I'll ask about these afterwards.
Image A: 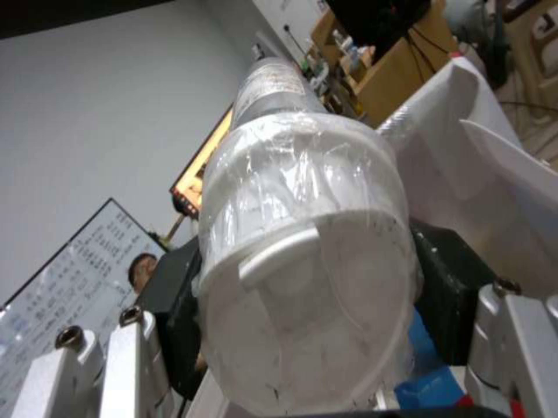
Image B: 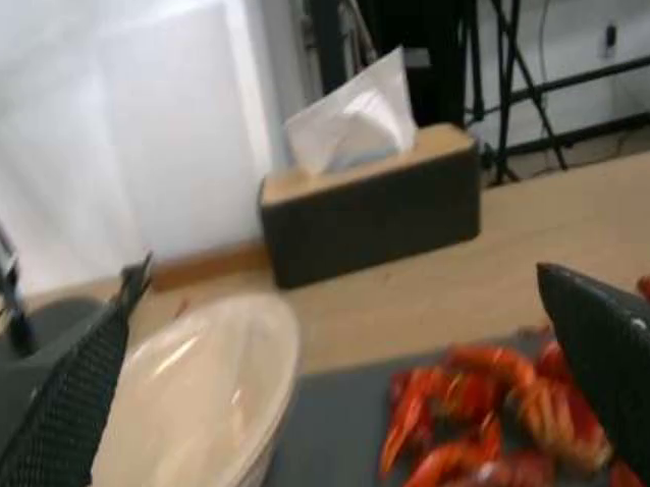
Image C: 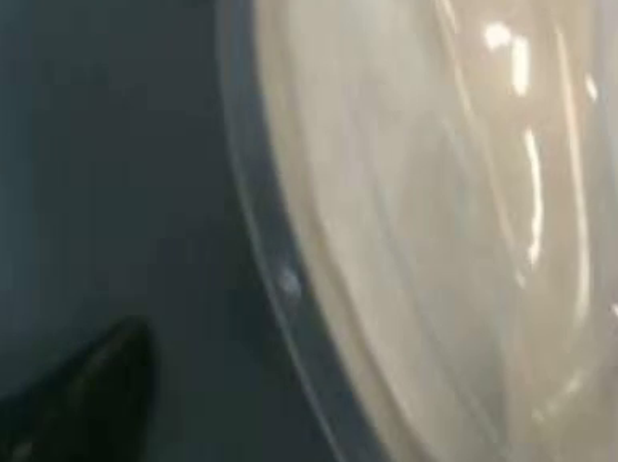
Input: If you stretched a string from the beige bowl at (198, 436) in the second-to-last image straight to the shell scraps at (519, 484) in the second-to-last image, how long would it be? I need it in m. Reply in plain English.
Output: A string stretched from the beige bowl at (198, 436) in the second-to-last image to the shell scraps at (519, 484) in the second-to-last image would measure 0.20 metres.
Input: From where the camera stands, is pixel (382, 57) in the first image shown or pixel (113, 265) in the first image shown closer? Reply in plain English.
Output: Weighing pixel (382, 57) in the first image shown against pixel (113, 265) in the first image shown for camera distance, the nearer is pixel (382, 57) in the first image shown.
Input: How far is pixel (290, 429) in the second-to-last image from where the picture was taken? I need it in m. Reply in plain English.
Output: Measured from the camera, pixel (290, 429) in the second-to-last image is 0.37 metres away.
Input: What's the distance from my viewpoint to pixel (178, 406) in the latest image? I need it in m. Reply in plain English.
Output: From where the picture was taken, pixel (178, 406) in the latest image is about 0.13 metres away.
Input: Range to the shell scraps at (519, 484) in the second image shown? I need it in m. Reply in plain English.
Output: The distance between the lens and the shell scraps at (519, 484) in the second image shown is 0.27 metres.
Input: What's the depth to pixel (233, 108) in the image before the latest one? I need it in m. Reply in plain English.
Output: Along the camera's viewing axis, pixel (233, 108) in the image before the latest one is 0.55 metres out.
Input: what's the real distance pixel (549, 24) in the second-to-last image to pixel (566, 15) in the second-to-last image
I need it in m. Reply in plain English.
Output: Pixel (549, 24) in the second-to-last image and pixel (566, 15) in the second-to-last image sit about 0.08 metres from each other.
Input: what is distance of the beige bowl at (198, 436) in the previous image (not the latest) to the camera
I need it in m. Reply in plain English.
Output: The distance between the camera and the beige bowl at (198, 436) in the previous image (not the latest) comes out to 0.34 metres.
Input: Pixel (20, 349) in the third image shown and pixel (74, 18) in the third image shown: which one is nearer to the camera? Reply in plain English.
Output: For pixel (20, 349) in the third image shown versus pixel (74, 18) in the third image shown, closer to the camera is pixel (20, 349) in the third image shown.
